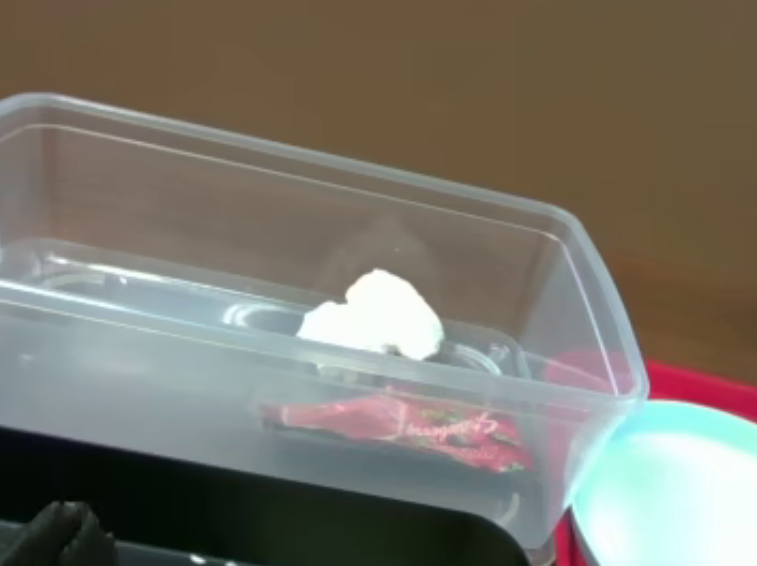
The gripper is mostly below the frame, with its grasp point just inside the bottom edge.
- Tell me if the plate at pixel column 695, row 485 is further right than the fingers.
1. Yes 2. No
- 1. Yes
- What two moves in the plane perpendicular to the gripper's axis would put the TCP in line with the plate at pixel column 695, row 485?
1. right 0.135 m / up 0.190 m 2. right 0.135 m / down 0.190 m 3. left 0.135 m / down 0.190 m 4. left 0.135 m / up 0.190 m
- 2. right 0.135 m / down 0.190 m
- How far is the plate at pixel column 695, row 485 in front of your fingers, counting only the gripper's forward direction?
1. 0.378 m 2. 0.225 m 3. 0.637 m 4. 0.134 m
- 2. 0.225 m
